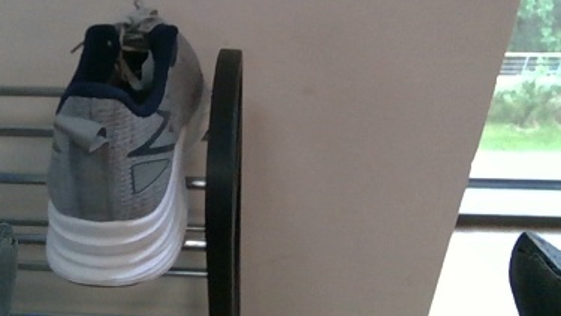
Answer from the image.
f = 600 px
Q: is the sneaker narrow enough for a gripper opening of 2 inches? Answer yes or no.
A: No.
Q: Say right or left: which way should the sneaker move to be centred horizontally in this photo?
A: right
